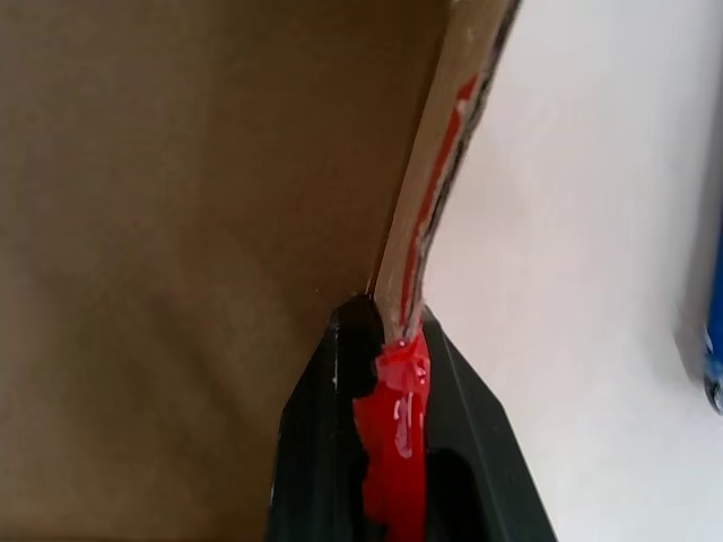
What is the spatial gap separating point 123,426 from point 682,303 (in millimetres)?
148

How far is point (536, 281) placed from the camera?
0.418ft

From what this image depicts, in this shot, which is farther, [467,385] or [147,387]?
[147,387]

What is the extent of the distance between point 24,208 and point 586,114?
0.14 m

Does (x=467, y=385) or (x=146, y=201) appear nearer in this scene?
(x=467, y=385)

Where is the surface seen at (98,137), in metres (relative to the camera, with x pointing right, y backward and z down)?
(-0.055, -0.097, -0.029)

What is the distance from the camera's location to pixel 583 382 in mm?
130

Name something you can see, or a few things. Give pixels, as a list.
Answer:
- red-taped [398, 374]

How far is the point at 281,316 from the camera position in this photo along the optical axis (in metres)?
0.10

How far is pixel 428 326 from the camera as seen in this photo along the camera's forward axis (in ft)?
0.26

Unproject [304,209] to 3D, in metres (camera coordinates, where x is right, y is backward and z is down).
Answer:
(-0.010, -0.097, -0.013)

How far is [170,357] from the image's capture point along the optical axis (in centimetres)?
10.3

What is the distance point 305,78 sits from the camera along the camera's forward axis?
94mm

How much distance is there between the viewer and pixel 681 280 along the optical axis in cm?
12.0

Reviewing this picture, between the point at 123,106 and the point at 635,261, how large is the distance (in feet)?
0.44

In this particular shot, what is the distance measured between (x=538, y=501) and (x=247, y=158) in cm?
8.1

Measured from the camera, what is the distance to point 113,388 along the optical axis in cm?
10.4

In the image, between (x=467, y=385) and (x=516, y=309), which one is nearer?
(x=467, y=385)
